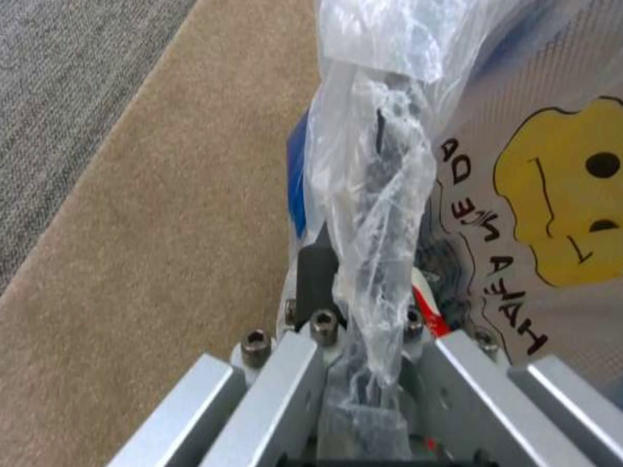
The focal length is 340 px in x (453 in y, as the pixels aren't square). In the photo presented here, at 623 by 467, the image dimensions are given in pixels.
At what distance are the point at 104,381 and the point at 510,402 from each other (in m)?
0.354

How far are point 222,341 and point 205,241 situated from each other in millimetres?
88

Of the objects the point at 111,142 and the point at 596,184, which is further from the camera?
the point at 111,142

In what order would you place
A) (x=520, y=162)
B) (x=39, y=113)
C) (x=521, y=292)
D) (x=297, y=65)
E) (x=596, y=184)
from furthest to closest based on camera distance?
(x=297, y=65)
(x=39, y=113)
(x=521, y=292)
(x=520, y=162)
(x=596, y=184)

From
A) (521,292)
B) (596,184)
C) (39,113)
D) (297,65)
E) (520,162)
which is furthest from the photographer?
(297,65)

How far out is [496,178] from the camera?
21.4 cm

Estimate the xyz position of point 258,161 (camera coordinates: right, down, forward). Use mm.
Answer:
(-68, -69, 434)

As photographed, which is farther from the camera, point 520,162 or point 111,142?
point 111,142

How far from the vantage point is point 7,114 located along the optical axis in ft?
1.249

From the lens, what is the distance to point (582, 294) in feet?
0.645

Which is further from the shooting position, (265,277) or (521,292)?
(265,277)

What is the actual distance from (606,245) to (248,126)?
1.231 ft

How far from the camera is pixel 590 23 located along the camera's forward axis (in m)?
0.157

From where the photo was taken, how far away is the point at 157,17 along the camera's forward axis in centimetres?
47.0

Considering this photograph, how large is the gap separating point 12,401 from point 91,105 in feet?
0.846

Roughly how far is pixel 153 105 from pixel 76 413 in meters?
0.271

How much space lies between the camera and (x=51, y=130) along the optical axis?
0.389 metres

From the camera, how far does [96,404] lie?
1.021 ft

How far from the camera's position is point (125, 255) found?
359mm

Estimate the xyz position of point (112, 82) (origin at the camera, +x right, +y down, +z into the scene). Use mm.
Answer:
(-251, -144, 427)

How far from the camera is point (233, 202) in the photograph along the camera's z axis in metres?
0.408

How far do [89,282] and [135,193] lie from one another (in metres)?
0.087

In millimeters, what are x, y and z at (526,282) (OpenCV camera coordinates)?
(143, 24, 222)
